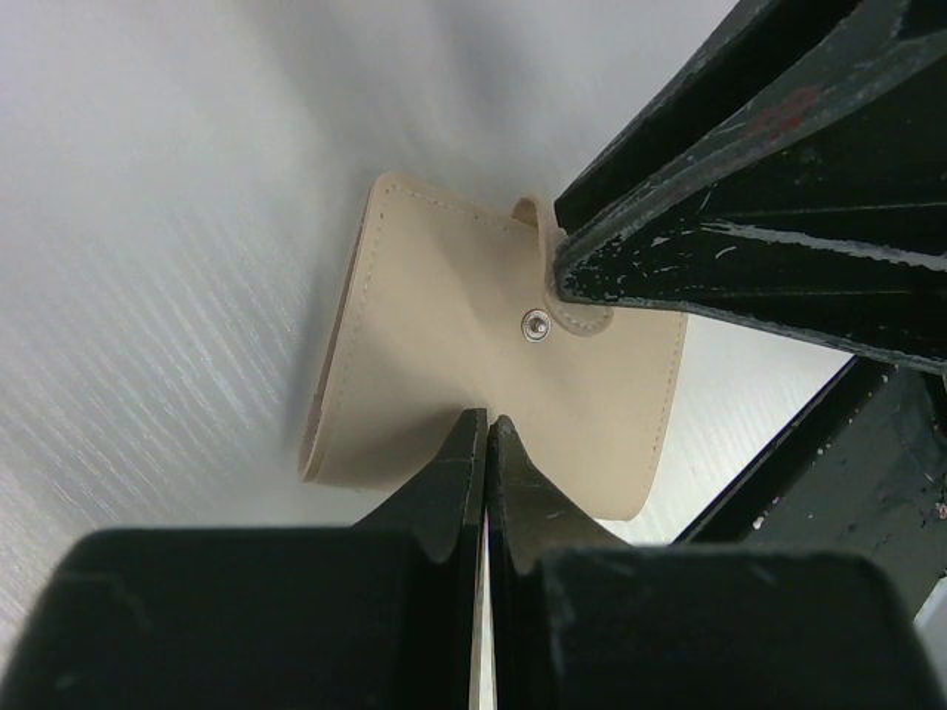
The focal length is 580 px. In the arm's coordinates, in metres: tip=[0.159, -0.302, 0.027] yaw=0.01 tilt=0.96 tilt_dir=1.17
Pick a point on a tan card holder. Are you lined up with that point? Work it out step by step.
Tan card holder: pixel (435, 339)
Spot straight below the gripper: (458, 423)
Offset right in the picture ≈ -0.013 m
Offset up in the picture ≈ 0.023 m
Picture right, in the arm's axes = (cos(yaw), sin(yaw)) = (cos(0.01), sin(0.01)) = (1.000, 0.010)
Picture up, in the arm's axes = (-sin(yaw), cos(yaw)) = (-0.010, 1.000)
Move = offset right × picture right + offset up × picture up = -0.013 × (1.000, 0.010) + 0.023 × (-0.010, 1.000) = (-0.013, 0.023) m
New position = tip + move = (0.159, -0.302) + (-0.013, 0.023) = (0.146, -0.279) m
Length of the move = √((-0.013)² + 0.023²) = 0.026 m
Lined up (within 0.02 m)? 0.026 ≥ 0.02, so no
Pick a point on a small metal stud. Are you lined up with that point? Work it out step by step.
Small metal stud: pixel (537, 324)
Spot straight below the gripper: (458, 423)
Offset right in the picture ≈ 0.016 m
Offset up in the picture ≈ 0.027 m
Picture right, in the arm's axes = (cos(yaw), sin(yaw)) = (cos(0.01), sin(0.01)) = (1.000, 0.010)
Picture up, in the arm's axes = (-sin(yaw), cos(yaw)) = (-0.010, 1.000)
Move = offset right × picture right + offset up × picture up = 0.016 × (1.000, 0.010) + 0.027 × (-0.010, 1.000) = (0.016, 0.027) m
New position = tip + move = (0.159, -0.302) + (0.016, 0.027) = (0.175, -0.275) m
Length of the move = √(0.016² + 0.027²) = 0.031 m
Lined up (within 0.02 m)? 0.031 ≥ 0.02, so no
